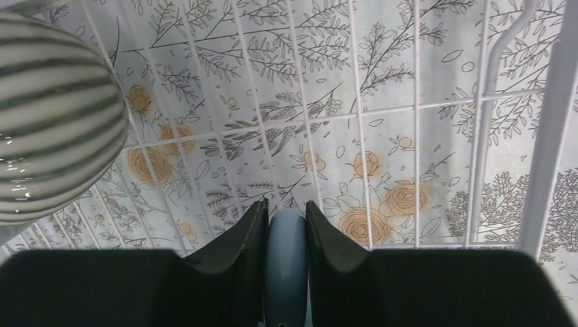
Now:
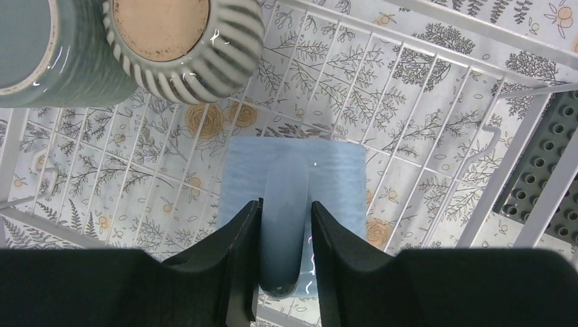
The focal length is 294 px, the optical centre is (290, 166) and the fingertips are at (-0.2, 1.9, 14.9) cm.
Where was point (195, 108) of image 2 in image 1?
[133, 158]
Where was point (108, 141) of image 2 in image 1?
[93, 225]
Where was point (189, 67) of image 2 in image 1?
out of view
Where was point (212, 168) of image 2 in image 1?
[189, 208]
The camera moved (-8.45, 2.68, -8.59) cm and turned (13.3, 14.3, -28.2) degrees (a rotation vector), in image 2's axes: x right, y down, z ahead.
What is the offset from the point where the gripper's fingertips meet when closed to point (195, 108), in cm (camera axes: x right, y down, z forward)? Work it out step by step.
Match in image 1: (133, 158)
Lens distortion: small
Corrected for the turn = (133, 158) rotated by (-13.3, -14.3, 28.2) degrees = (38, 122)
Shift in x = 38 − 195 = -157 px
Pixels from centre = 38 − 290 = -252 px
Depth = (focal length × move right − pixels from centre × move ahead) ÷ shift = (294 × (-8.45) − (-252) × (-8.59)) ÷ (-157) = (-2484.3 − 2164.68) ÷ (-157) = -4648.98 ÷ (-157) = 29.6 cm
Right of the camera = (x − centre x) × depth ÷ focal length = (195 − 290) × 29.6 ÷ 294 = -9.6 cm
Down from the camera = (y − centre y) × depth ÷ focal length = (108 − 166) × 29.6 ÷ 294 = -5.8 cm
Offset = (right, down, depth) − fingertips = (-9.6, -5.8, 29.6) − (-0.2, 1.9, 14.9) = (-9.4, -7.7, 14.7) cm
If I closed now, would that point be between the fingertips? no
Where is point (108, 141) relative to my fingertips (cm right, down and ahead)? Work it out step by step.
Match in image 1: (93, 225)
Lens distortion: small
Corrected for the turn = (93, 225) rotated by (-13.3, -14.3, 28.2) degrees = (-73, 167)
Shift in x = -73 − 108 = -181 px
Pixels from centre = -73 − 290 = -363 px
Depth = (focal length × move right − pixels from centre × move ahead) ÷ shift = (294 × (-8.45) − (-363) × (-8.59)) ÷ (-181) = (-2484.3 − 3118.17) ÷ (-181) = -5602.47 ÷ (-181) = 31.0 cm
Right of the camera ≈ -19.4 cm
Down from the camera ≈ -2.7 cm
Offset = (right, down, depth) − fingertips = (-19.4, -2.7, 31.0) − (-0.2, 1.9, 14.9) = (-19.2, -4.6, 16.1) cm
If I closed now, would that point be between the fingertips? no
